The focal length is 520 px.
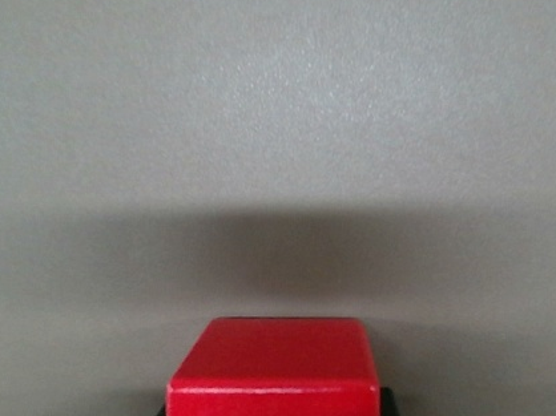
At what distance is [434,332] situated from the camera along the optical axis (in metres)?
0.163

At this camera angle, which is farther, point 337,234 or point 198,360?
point 337,234

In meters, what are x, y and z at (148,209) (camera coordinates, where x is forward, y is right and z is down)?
(0.167, -0.041, 0.001)

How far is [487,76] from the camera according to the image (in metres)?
0.155

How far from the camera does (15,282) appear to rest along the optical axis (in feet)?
0.567

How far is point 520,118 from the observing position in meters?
0.156

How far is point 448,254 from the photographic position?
16.1 cm

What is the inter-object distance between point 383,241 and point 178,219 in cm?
6.5

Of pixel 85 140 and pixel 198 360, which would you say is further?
pixel 85 140

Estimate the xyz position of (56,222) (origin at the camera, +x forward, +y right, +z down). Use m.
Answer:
(0.170, -0.071, 0.005)

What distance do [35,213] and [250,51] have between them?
0.283ft

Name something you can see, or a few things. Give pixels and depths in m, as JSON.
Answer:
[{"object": "small bright red cube", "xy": [273, 407], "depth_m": 0.117}]

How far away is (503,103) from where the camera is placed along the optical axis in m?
0.156

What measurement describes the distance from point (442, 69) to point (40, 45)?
0.410 feet

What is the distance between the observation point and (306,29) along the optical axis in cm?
15.9

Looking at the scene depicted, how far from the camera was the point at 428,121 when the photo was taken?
15.8 cm

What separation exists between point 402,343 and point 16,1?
0.162 meters
